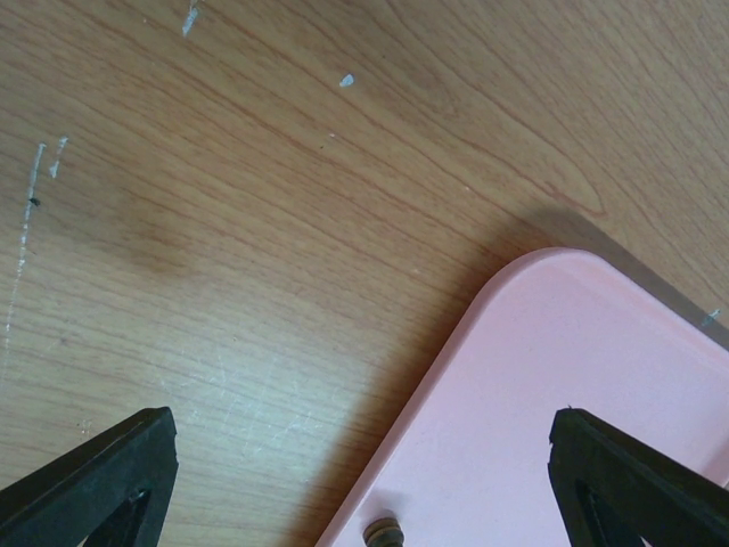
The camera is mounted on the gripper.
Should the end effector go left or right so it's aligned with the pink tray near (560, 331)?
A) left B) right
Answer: B
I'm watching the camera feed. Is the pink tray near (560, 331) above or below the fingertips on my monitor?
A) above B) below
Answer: A
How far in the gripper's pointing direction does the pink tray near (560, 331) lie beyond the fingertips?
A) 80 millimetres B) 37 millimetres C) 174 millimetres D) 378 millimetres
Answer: A
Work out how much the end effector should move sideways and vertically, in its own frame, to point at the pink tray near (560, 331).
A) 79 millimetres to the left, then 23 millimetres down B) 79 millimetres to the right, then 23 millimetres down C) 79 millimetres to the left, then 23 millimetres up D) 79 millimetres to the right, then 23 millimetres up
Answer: B
